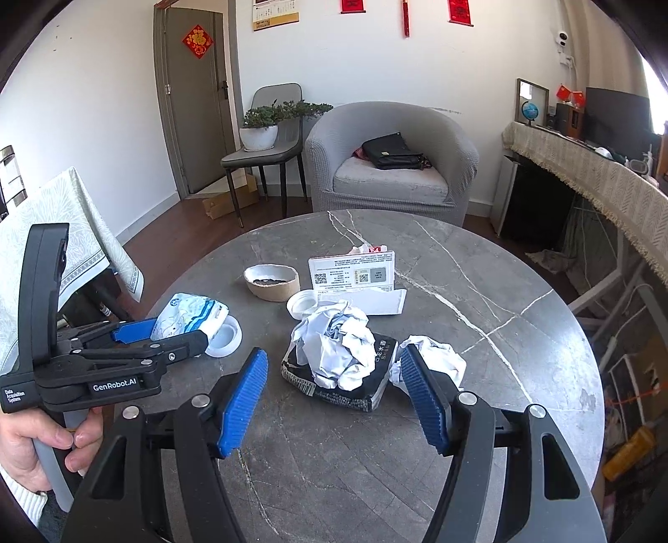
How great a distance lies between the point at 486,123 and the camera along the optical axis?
3.636 feet

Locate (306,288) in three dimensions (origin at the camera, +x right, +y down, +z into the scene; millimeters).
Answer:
(-27, 7, 257)

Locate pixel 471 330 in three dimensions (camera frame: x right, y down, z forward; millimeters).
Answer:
(124, 43, 204)

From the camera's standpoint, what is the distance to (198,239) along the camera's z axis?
140.5 centimetres

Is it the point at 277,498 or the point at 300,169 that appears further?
the point at 300,169

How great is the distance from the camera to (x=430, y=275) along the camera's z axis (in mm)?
263

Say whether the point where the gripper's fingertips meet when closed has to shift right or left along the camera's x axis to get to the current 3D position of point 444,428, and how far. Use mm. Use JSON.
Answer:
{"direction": "right", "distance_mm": 34}

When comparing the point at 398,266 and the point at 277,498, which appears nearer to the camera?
the point at 277,498

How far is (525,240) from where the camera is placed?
4.011 feet

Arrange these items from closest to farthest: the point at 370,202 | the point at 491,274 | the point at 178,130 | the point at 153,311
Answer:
the point at 153,311 < the point at 491,274 < the point at 370,202 < the point at 178,130

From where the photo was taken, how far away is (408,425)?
148mm

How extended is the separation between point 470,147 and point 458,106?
61.7 cm

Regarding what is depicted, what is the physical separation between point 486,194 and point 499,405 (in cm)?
165.6

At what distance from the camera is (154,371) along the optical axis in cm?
10.7

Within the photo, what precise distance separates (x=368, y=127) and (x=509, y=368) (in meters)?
1.385

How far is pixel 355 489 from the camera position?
117 mm

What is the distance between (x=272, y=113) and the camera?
1.056m

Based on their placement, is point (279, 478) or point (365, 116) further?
point (365, 116)

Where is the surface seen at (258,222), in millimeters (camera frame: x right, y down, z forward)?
(-460, -367, 1504)

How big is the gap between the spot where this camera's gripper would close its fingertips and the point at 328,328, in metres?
0.020

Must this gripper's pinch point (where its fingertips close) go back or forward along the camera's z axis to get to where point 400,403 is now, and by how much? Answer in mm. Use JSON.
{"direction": "forward", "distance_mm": 31}

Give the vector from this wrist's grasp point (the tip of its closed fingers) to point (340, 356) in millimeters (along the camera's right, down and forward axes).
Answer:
(3, 6, 12)

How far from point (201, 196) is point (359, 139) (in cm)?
154.8

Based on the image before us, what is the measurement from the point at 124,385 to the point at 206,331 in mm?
87

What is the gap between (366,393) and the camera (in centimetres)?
14.8

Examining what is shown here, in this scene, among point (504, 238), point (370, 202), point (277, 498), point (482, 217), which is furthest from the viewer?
point (482, 217)

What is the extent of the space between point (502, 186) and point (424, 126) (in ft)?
1.918
